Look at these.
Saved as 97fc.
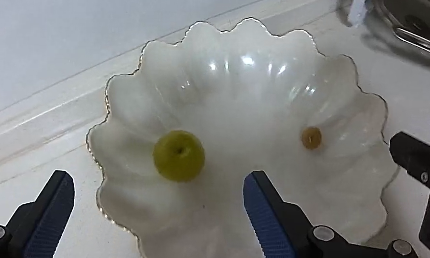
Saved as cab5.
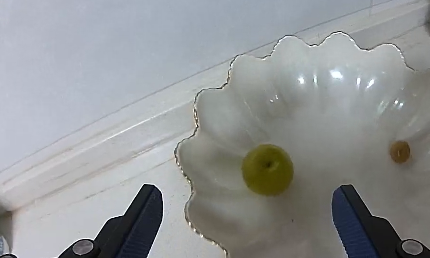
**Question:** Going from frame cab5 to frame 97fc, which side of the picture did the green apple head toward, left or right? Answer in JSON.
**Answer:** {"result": "left"}

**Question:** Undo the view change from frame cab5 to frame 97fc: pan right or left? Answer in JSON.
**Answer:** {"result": "left"}

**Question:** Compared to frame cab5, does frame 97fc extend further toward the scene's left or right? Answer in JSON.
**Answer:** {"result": "right"}

